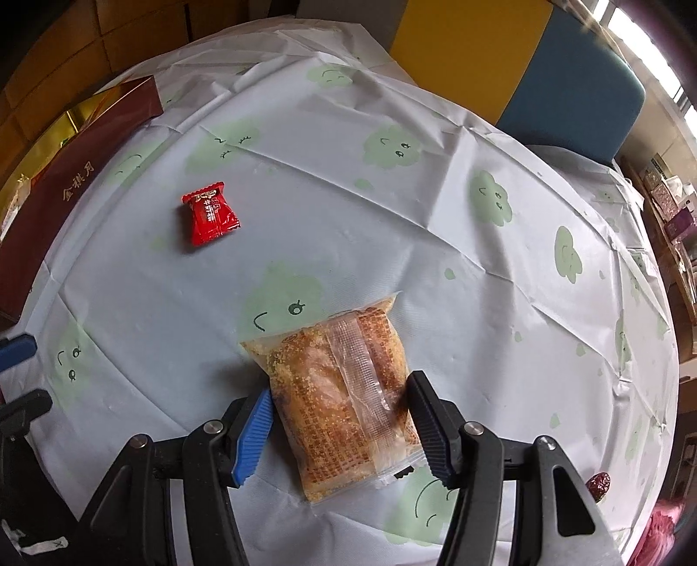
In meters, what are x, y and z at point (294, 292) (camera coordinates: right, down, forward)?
(-0.024, -0.006, 0.132)

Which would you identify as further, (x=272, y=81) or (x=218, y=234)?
(x=272, y=81)

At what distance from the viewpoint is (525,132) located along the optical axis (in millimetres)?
499

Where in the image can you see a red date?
(599, 485)

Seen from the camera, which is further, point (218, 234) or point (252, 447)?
point (218, 234)

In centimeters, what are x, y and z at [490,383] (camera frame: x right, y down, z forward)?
(8.3, 4.4, 12.9)

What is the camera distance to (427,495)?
0.104m

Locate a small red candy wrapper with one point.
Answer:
(211,213)

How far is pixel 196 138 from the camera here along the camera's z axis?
0.515ft

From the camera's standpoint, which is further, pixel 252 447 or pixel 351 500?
pixel 351 500

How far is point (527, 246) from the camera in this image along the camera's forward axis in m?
0.168

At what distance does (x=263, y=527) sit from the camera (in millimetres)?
88

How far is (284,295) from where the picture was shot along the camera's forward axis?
0.131 meters

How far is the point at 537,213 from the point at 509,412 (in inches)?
6.94

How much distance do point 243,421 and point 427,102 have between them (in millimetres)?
314

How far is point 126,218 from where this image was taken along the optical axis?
13.0 cm

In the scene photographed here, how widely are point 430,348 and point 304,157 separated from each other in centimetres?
14.7

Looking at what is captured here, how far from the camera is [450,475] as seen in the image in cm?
6.1

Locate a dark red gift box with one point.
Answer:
(82, 183)

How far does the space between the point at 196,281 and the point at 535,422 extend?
0.706 ft

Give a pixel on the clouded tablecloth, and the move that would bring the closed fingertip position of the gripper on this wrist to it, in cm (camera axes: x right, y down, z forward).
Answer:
(392,217), offset (2.9, -8.9, 2.6)
